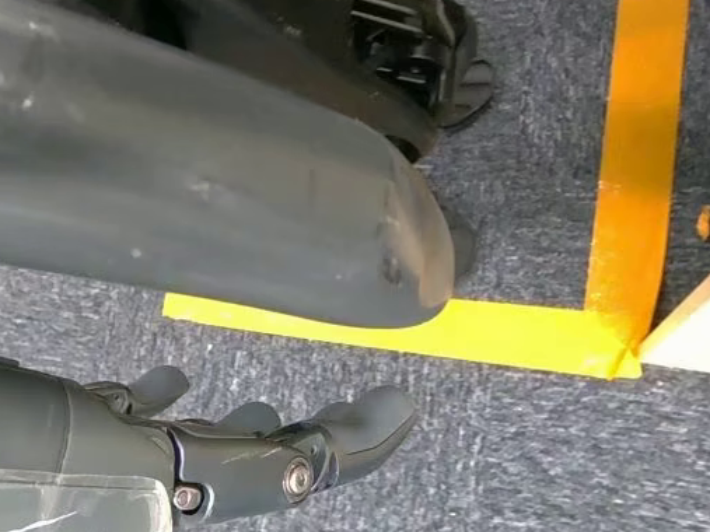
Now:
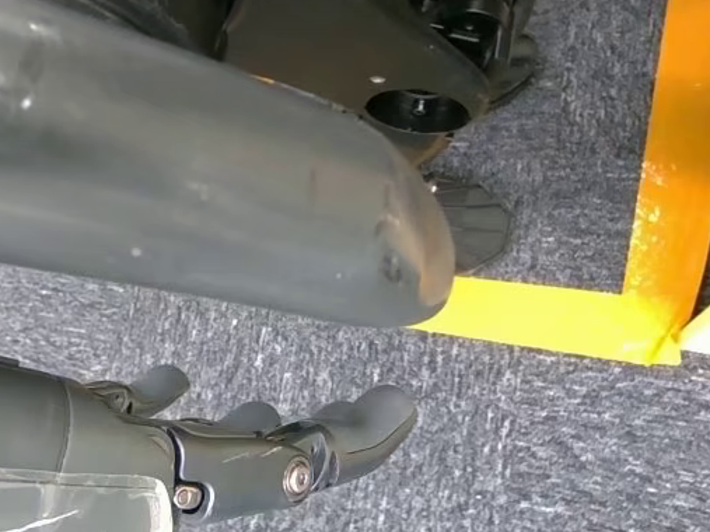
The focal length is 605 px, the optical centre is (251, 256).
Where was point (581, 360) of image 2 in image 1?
[547, 376]
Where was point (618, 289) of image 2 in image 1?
[580, 305]
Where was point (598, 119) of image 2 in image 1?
[556, 141]
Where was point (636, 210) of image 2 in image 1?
[594, 228]
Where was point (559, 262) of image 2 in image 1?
[523, 280]
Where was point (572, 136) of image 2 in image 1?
[531, 157]
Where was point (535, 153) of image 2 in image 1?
[497, 174]
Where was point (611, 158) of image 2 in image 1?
[569, 178]
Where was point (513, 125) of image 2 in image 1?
[475, 147]
